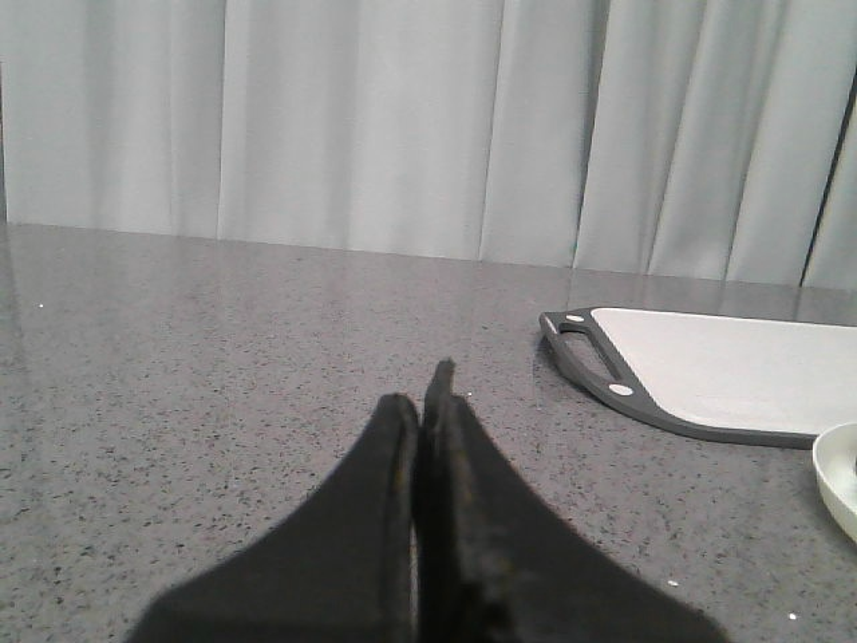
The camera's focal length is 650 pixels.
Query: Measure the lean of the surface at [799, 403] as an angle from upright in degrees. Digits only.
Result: 90
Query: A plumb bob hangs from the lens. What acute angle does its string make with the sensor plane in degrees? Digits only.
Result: 18
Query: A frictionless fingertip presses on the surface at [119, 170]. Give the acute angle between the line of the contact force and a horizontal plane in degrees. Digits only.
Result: 3
